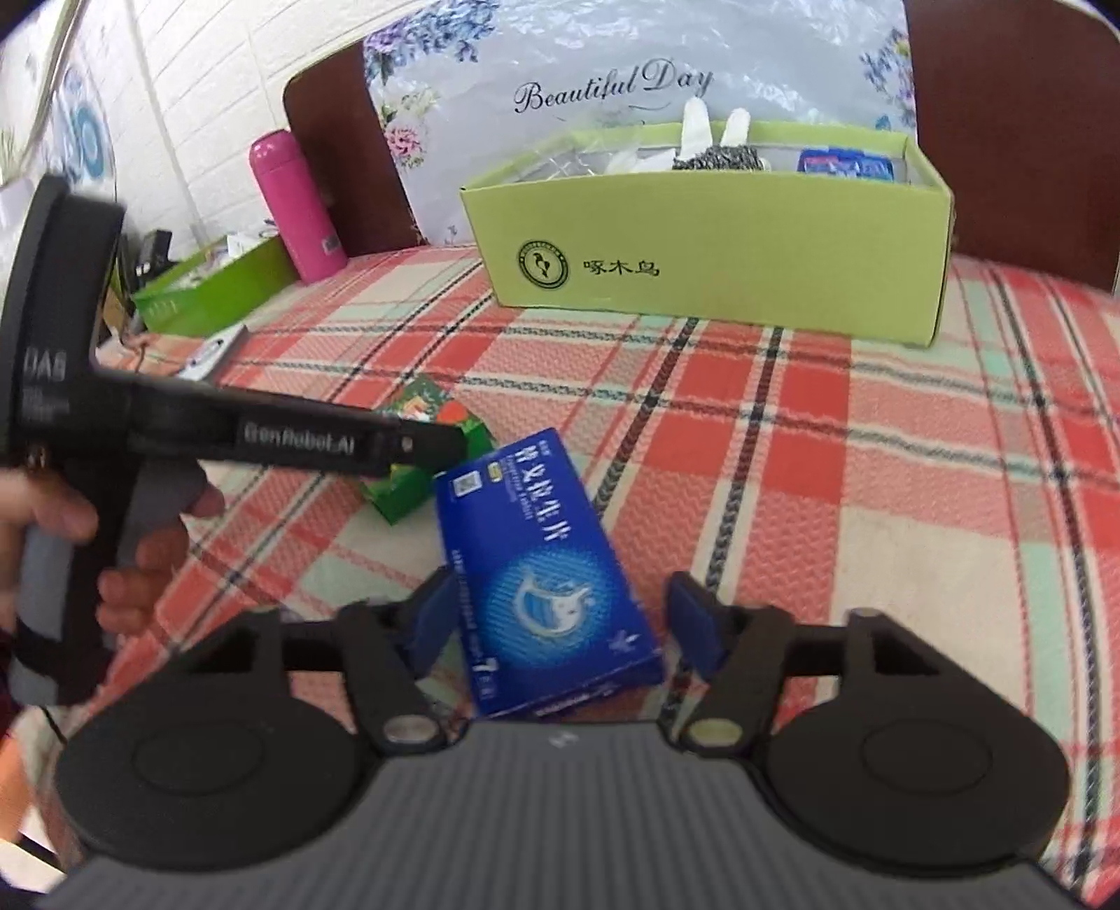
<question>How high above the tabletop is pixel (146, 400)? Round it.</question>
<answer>about 11 cm</answer>
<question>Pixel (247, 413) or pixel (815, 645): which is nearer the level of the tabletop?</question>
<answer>pixel (815, 645)</answer>
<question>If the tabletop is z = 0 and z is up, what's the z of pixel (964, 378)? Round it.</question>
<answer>about 0 cm</answer>
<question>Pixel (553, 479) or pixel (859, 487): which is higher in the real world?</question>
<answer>pixel (553, 479)</answer>
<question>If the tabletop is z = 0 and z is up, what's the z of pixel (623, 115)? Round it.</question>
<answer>about 10 cm</answer>
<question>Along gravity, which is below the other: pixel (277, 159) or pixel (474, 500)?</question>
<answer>pixel (474, 500)</answer>
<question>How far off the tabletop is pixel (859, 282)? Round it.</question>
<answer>about 4 cm</answer>
